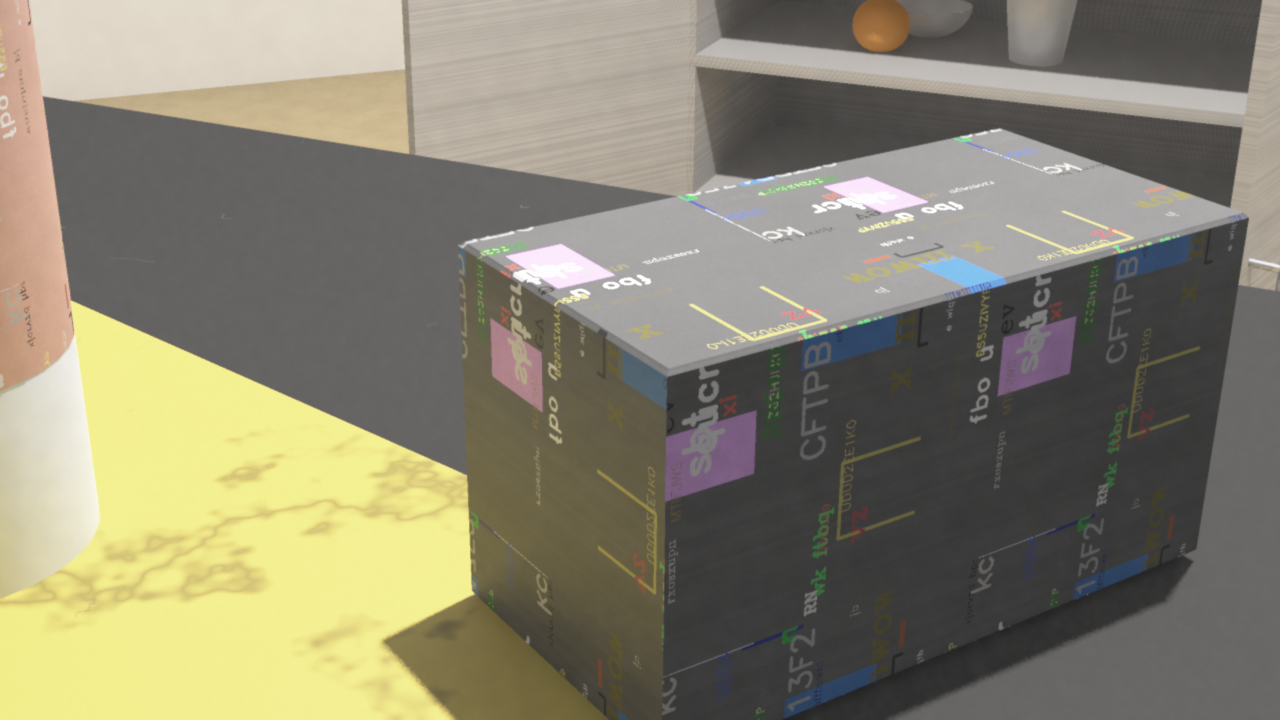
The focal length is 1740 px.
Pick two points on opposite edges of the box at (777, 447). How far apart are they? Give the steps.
Actual size ≈ 14.1 cm
Edges: (468, 513), (1227, 352)
Size in the image = √((1227 − 468)² + (513 − 352)²) = 776 px
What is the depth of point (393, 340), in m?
0.43
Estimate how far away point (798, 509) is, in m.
0.27
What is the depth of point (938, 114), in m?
2.15
